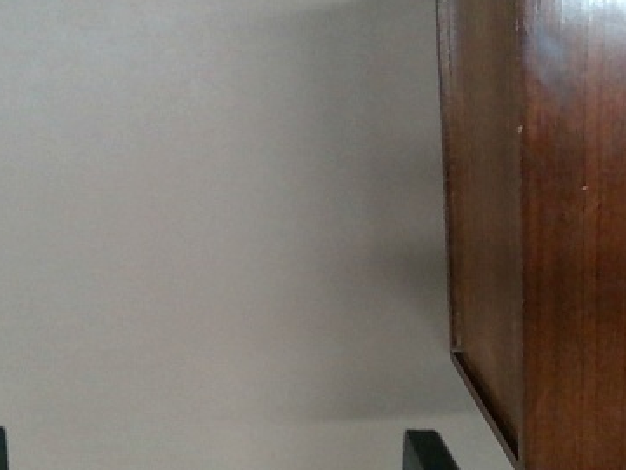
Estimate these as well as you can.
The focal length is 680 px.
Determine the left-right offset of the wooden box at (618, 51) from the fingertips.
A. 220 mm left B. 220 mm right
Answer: B
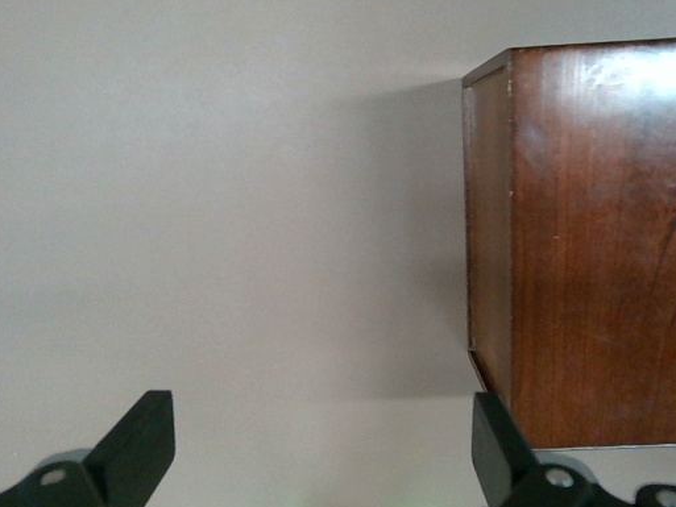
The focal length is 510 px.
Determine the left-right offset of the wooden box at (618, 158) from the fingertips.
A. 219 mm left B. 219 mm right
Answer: B
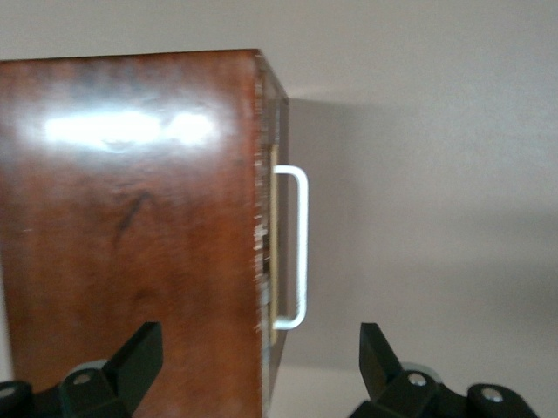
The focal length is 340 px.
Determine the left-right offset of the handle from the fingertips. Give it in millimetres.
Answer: 12 mm right
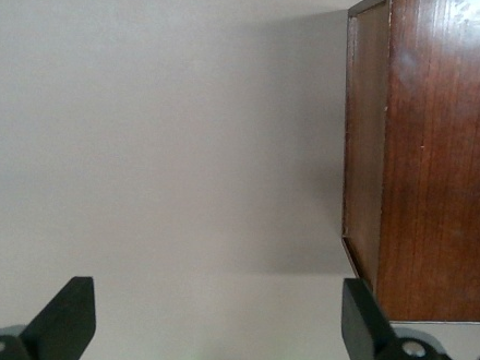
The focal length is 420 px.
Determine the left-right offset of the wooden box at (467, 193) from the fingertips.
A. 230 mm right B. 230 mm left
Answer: A
